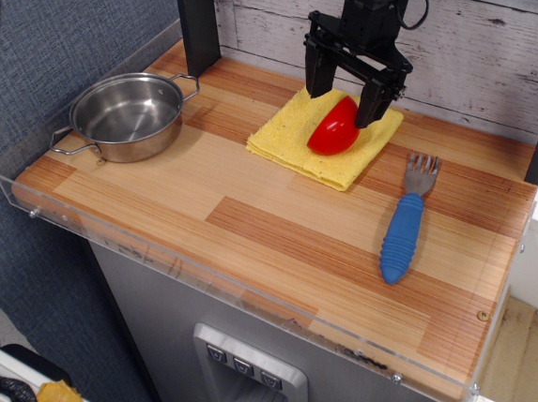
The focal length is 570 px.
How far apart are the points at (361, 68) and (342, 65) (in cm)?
2.0
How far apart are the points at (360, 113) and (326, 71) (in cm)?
5.5
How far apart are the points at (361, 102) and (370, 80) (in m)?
0.021
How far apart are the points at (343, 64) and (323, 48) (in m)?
0.021
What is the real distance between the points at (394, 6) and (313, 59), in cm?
8.0
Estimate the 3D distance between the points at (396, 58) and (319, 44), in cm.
6.8
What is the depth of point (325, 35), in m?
0.469
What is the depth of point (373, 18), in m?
0.419
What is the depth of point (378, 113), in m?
0.479
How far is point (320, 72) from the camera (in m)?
0.485
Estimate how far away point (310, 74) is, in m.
0.484
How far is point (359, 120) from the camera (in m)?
0.467
